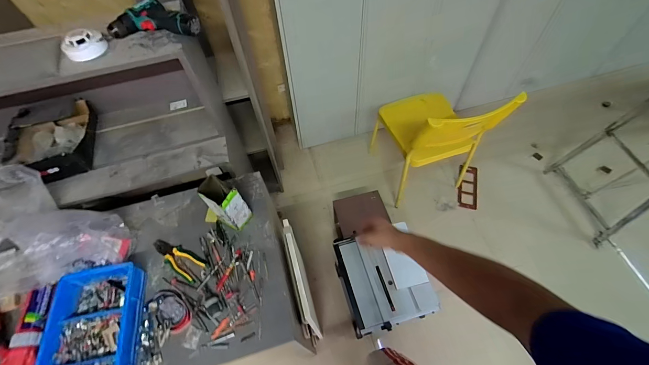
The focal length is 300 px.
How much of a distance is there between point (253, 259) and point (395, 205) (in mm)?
1154

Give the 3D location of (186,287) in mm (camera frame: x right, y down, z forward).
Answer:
(-400, 304, 877)

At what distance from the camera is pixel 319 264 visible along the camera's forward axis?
1697mm

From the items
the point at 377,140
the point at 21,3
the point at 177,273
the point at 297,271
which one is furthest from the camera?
the point at 377,140

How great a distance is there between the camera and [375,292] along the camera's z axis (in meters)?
1.295

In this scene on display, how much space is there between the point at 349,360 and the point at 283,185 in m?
1.012

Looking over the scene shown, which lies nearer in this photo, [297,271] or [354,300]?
[297,271]

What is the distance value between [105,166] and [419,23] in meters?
1.522

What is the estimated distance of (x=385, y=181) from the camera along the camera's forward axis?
1.895 metres

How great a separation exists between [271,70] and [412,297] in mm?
1471

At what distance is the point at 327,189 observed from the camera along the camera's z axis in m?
1.820

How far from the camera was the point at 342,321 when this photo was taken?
1.510 m

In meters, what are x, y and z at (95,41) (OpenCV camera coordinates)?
(-0.583, -0.360, 0.769)

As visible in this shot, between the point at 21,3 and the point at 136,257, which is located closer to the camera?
the point at 136,257

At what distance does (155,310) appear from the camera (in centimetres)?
82.3

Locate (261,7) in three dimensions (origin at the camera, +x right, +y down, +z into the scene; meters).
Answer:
(-0.314, -0.873, 1.503)

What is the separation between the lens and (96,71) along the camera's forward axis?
0.788m

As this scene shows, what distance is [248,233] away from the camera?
964 mm

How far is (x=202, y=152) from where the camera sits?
40.02 inches

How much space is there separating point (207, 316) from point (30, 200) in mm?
604

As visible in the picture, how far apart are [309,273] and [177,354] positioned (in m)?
0.944

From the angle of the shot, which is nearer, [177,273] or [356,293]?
[177,273]

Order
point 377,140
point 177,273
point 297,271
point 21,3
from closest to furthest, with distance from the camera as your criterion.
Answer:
point 177,273 → point 297,271 → point 21,3 → point 377,140
